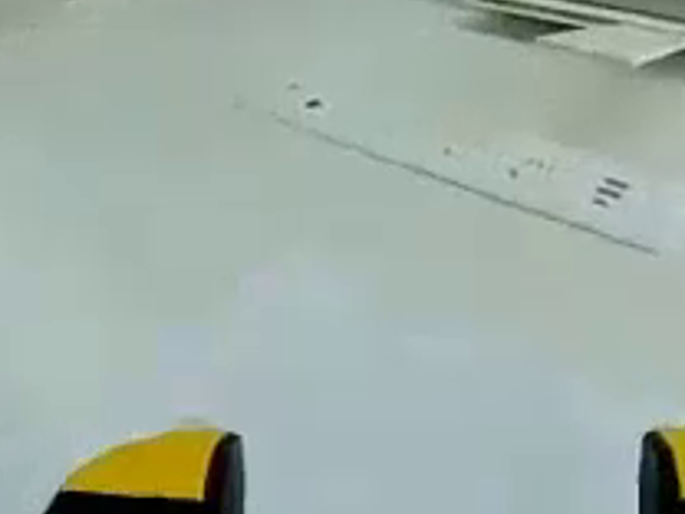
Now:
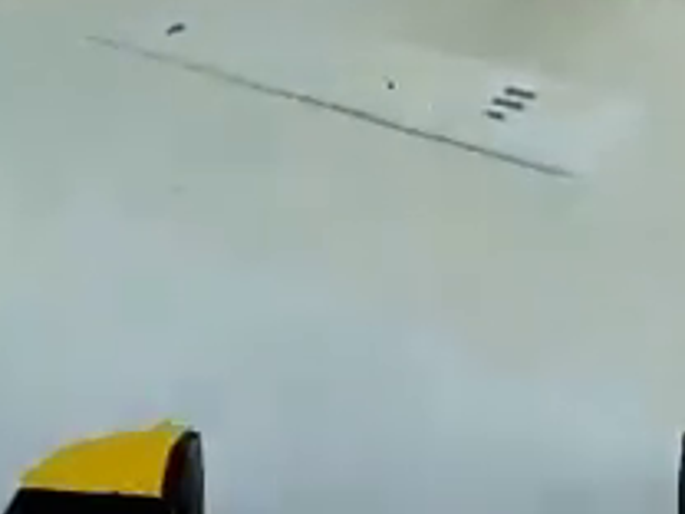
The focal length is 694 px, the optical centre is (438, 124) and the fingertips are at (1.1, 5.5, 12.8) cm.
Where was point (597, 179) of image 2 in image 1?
[675, 256]
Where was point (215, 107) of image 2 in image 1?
[324, 174]
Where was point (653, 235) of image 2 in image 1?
out of view
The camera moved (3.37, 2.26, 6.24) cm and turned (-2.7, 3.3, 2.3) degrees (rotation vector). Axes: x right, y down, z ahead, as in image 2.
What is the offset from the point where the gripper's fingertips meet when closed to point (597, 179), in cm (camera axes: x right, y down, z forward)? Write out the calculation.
In image 1: (675, 256)
Lens distortion: too large to triangulate
Depth ≈ 22.2 cm
Right of the camera = (x - centre x) * depth / focal length = (597 - 438) * 22.2 / 694 = 5.1 cm
Down from the camera = (y - centre y) * depth / focal length = (179 - 124) * 22.2 / 694 = 1.8 cm
From the fingertips = (right, down, depth) - fingertips = (5.1, 1.8, 22.2) - (1.1, 5.5, 12.8) = (4.0, -3.7, 9.4) cm
If I closed now, would that point be between the fingertips? no
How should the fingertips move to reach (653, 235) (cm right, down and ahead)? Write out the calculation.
In image 1: out of view, so can't triangulate
Depth ≈ 19.5 cm
Right of the camera ≈ 6.3 cm
Down from the camera ≈ 3.3 cm
From the fingertips = (right, down, depth) - fingertips = (6.3, 3.3, 19.5) - (1.1, 5.5, 12.8) = (5.2, -2.2, 6.7) cm
If I closed now, would that point be between the fingertips? no
